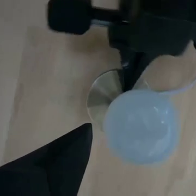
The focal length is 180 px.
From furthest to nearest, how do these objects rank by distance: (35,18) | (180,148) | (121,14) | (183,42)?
(180,148), (35,18), (121,14), (183,42)

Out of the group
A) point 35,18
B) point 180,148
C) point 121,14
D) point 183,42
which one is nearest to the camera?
point 183,42

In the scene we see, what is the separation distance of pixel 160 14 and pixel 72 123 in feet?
0.65

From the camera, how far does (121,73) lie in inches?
10.34

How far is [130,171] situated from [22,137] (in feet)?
0.57

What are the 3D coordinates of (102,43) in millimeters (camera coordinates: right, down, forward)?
(7, -79, 260)

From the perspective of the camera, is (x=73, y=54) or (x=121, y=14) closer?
(x=121, y=14)

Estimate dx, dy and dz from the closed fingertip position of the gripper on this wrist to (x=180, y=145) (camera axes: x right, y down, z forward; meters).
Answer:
(0.111, 0.062, 0.177)

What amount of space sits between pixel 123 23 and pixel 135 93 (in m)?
0.09

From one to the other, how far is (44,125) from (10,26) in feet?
0.46

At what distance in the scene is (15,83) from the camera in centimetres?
26.5

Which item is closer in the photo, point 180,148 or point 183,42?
point 183,42

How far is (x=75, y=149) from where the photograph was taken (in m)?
0.08

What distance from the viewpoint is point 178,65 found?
0.27 metres

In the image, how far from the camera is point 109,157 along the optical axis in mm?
283

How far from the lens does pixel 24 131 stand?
10.81 inches

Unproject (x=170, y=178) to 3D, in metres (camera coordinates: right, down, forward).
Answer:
(0.125, 0.140, 0.290)

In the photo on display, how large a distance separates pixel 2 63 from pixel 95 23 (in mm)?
145

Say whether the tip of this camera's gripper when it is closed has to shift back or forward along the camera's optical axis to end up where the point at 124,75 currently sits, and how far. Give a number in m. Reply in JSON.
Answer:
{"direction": "forward", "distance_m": 0.127}

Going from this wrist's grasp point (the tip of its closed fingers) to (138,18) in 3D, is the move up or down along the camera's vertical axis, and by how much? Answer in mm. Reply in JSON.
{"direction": "up", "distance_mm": 79}

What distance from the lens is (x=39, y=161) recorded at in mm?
65

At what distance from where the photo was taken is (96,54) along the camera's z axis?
0.857ft

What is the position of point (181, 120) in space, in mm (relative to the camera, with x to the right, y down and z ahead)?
(140, 37, 277)

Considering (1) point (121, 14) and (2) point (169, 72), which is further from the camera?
(2) point (169, 72)

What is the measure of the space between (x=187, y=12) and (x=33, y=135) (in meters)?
0.25

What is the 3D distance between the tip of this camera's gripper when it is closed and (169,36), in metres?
0.08

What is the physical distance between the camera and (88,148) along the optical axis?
0.332 feet
